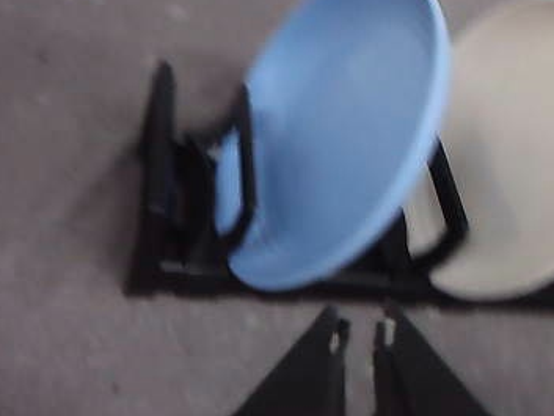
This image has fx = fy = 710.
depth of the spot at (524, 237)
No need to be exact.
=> 17 in
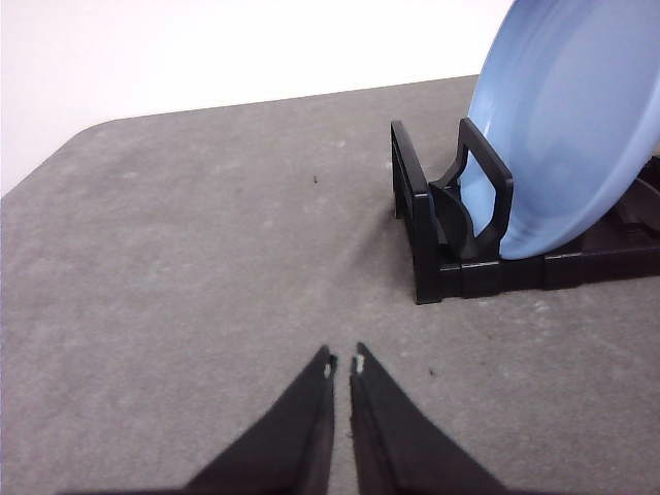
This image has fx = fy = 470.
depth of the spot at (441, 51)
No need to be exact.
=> 26 in
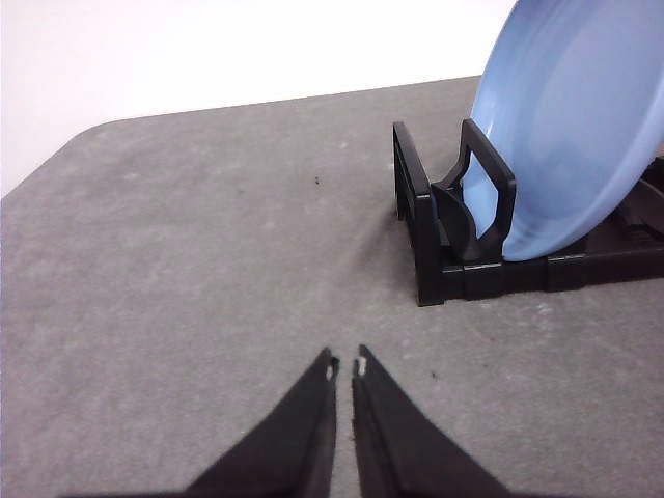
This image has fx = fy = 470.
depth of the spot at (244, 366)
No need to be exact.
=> 11 in
